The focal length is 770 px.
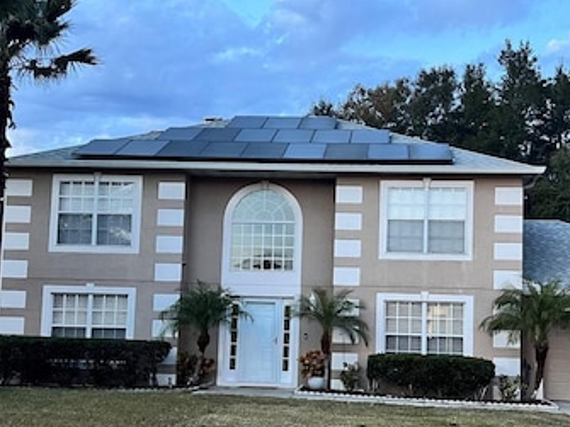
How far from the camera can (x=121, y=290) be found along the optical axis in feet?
60.3

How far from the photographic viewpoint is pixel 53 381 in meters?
17.4

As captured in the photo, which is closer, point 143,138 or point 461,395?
point 461,395

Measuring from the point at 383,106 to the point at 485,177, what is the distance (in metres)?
25.4

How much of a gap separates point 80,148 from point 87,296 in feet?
12.1

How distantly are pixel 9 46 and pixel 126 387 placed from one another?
299 inches

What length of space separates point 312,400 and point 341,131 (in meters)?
8.06

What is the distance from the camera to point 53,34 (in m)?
16.2

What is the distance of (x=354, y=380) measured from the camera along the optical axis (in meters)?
17.0

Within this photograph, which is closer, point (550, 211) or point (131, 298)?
point (131, 298)

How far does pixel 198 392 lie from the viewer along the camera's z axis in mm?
16499

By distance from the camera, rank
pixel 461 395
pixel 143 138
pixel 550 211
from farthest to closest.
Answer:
pixel 550 211, pixel 143 138, pixel 461 395

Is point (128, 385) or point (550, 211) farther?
point (550, 211)

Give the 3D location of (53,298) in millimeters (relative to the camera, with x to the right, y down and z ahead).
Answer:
(-5548, 2059, 18611)

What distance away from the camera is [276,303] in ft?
60.8

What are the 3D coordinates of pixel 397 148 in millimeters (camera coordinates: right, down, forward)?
(2707, -1546, 18457)

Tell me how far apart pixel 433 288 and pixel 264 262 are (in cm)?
413

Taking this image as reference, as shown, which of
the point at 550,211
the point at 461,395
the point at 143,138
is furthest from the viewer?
the point at 550,211

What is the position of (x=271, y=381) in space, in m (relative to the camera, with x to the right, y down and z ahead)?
(-0.33, 4.05, 18.23)

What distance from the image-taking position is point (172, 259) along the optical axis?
60.2 ft

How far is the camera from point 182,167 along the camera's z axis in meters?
18.4

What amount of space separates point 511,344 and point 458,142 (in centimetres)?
2622

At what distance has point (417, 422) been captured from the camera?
1232 cm
